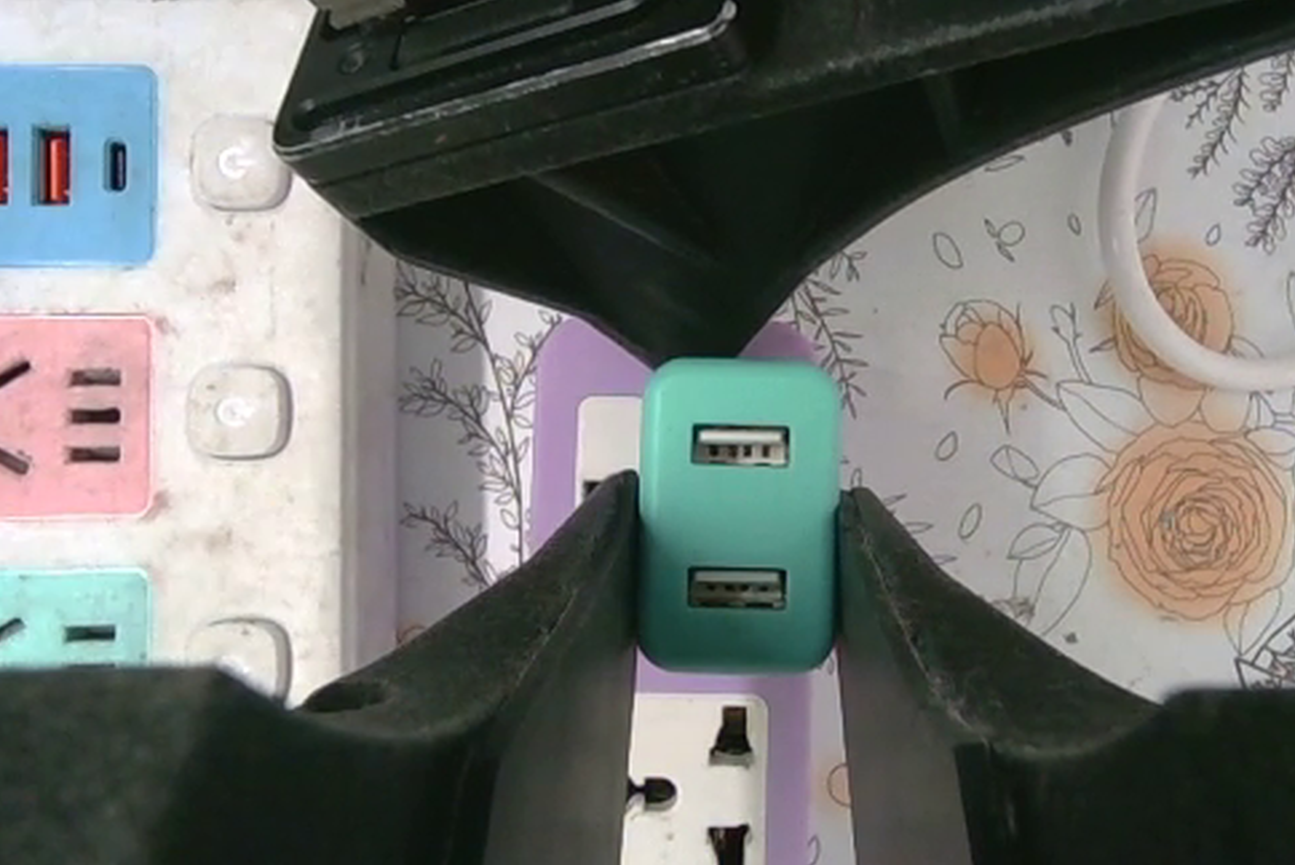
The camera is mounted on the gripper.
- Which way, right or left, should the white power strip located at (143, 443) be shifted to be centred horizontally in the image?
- Right.
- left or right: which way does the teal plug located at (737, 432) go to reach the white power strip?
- Left.
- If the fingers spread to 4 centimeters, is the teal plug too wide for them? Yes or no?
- No.
